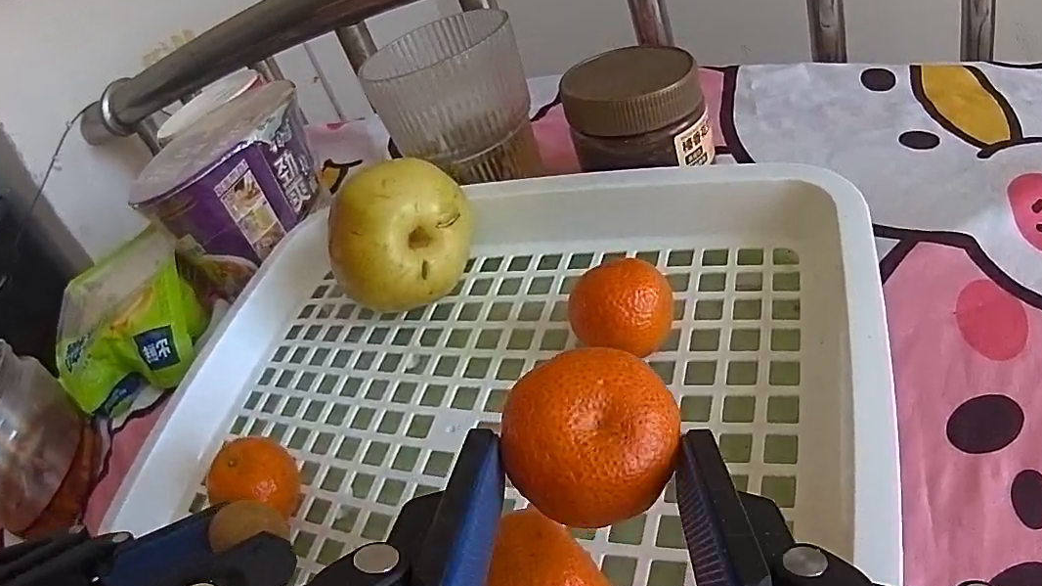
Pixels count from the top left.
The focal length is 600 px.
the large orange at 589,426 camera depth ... 11.3 cm
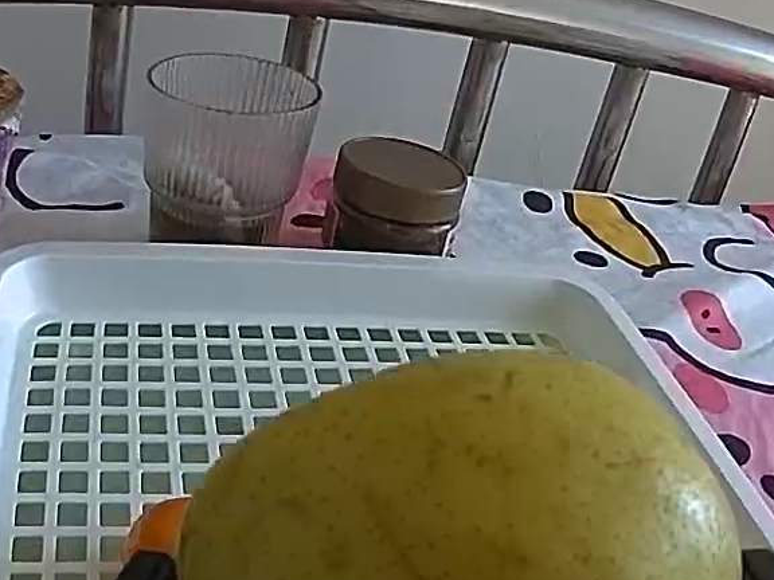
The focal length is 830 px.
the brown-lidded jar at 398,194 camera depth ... 40.9 cm
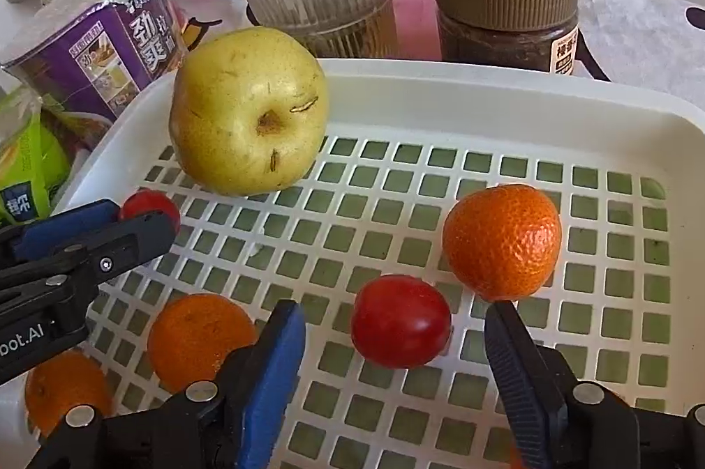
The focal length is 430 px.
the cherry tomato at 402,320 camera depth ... 12.2 cm
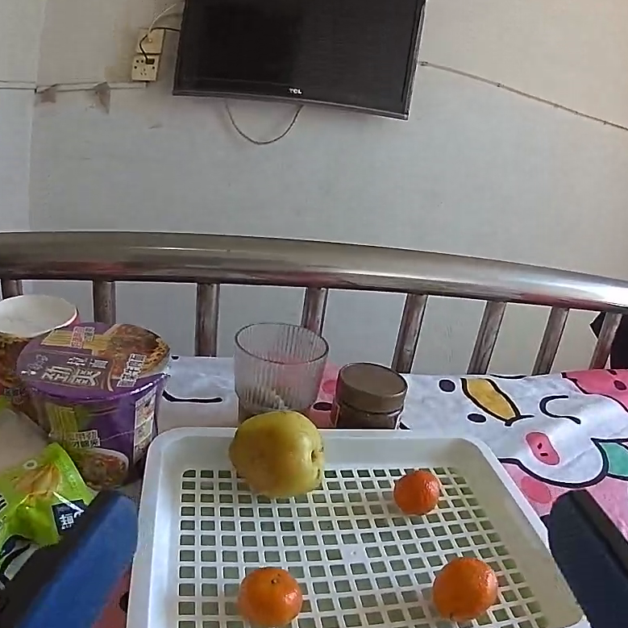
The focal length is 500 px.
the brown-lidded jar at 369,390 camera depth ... 47.1 cm
